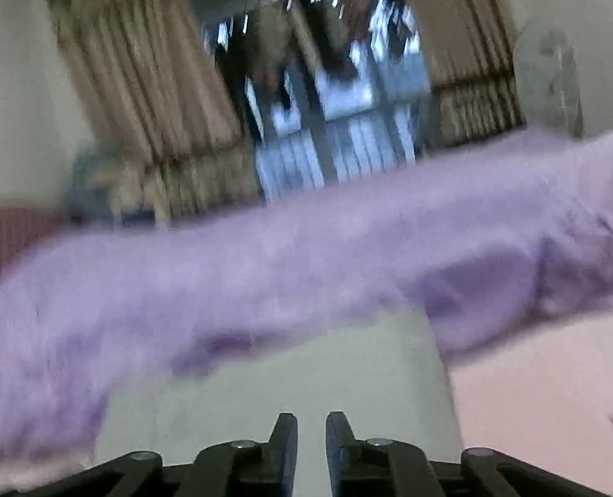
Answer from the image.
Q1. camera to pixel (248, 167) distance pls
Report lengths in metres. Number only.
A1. 2.307

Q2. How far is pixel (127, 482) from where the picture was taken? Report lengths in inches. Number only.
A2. 2.8

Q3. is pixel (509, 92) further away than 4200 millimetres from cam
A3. No.

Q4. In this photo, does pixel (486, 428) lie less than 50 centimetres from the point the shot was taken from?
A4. Yes.

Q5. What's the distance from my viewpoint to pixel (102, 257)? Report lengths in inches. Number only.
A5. 52.0

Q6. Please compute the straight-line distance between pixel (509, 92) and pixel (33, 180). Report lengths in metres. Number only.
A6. 2.589

